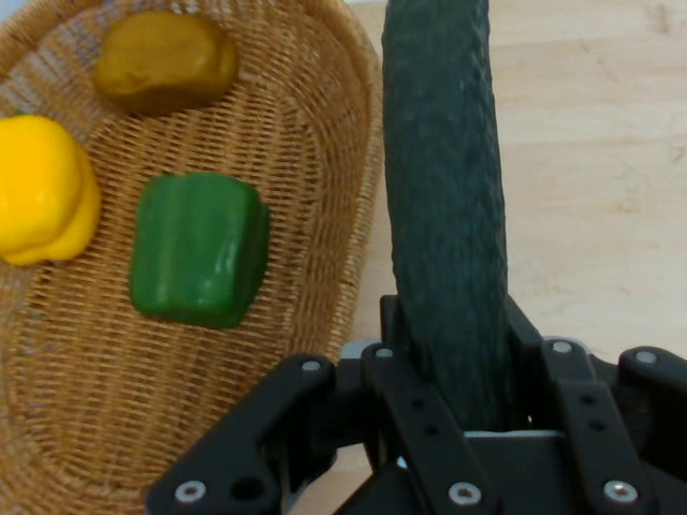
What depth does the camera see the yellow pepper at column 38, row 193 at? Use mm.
348
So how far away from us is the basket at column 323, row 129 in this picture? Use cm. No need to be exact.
40
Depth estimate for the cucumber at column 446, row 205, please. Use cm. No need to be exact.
15
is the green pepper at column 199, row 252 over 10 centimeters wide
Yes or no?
no
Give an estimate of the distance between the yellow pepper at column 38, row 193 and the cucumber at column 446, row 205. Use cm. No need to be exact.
27
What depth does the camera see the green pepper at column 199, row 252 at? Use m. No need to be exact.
0.33
